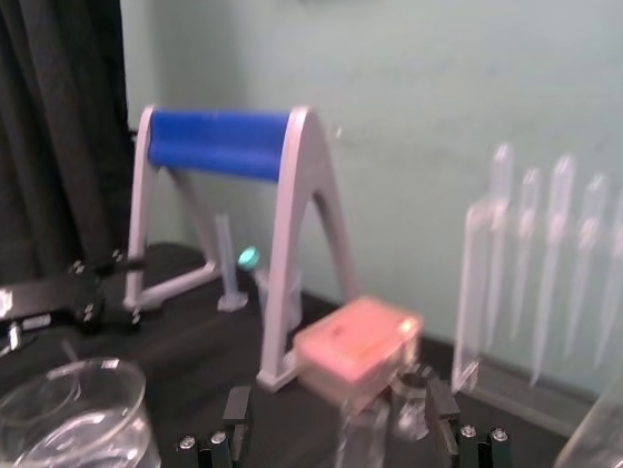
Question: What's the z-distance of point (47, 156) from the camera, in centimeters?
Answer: 95.7

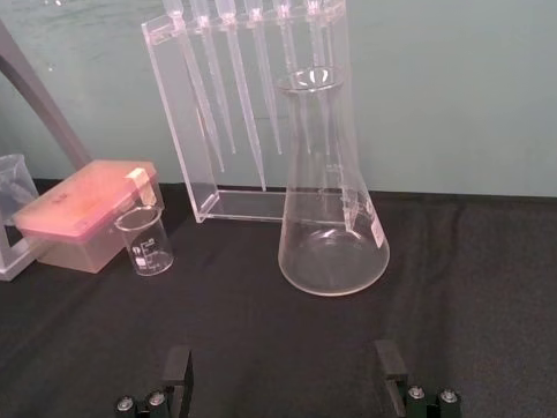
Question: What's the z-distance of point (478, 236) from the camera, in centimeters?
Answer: 36.8

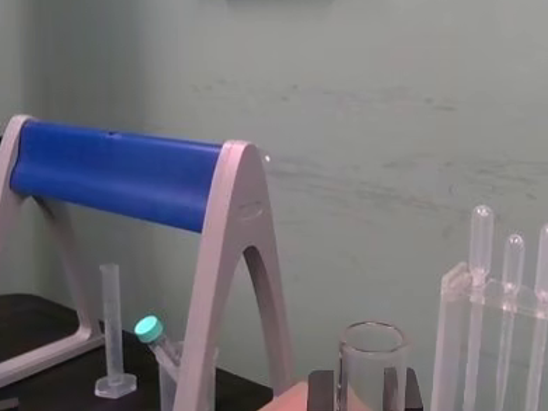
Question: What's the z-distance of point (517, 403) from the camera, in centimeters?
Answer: 65.1

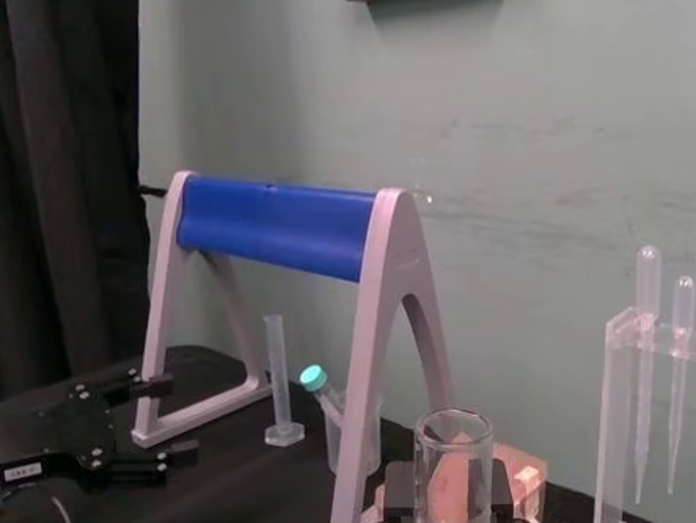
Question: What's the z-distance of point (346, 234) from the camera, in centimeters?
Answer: 48.3

